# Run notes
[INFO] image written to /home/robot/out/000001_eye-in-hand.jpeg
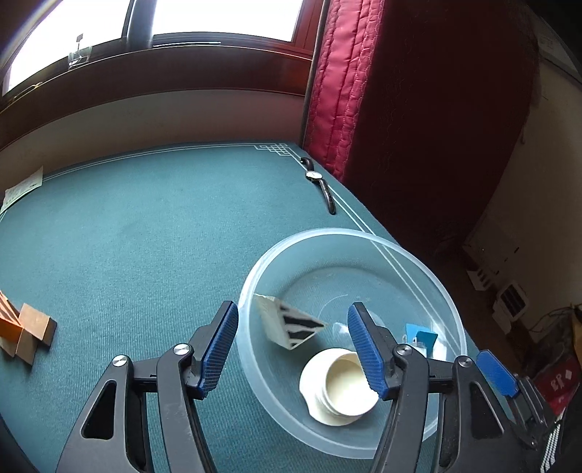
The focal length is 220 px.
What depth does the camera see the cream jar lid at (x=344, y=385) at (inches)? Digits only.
5.5
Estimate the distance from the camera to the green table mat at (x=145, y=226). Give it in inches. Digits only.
9.3
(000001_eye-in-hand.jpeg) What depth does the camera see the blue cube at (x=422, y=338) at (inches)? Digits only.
7.3
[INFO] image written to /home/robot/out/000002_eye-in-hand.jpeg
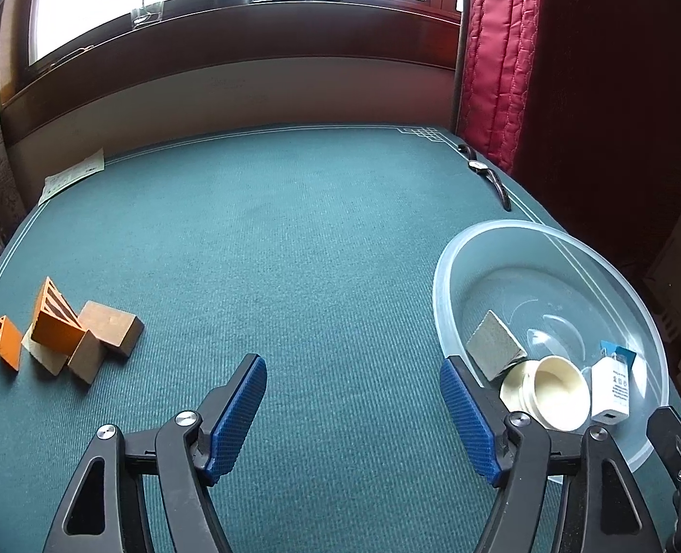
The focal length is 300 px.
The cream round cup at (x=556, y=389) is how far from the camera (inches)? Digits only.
5.7
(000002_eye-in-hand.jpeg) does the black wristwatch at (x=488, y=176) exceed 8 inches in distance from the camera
yes
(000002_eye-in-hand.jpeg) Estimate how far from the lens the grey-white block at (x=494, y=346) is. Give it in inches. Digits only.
6.1
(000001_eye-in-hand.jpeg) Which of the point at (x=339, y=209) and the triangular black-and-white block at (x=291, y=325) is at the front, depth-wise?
triangular black-and-white block at (x=291, y=325)
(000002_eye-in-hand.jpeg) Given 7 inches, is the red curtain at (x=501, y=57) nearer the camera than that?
no
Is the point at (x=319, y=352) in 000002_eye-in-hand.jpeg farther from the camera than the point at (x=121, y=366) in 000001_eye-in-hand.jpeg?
yes
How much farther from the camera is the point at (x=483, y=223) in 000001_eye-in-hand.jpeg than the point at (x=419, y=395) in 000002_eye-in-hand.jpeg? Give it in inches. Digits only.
48.7
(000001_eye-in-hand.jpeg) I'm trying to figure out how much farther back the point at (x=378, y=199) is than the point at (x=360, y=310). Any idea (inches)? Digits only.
15.1
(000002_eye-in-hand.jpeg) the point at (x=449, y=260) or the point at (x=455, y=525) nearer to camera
point at (x=455, y=525)
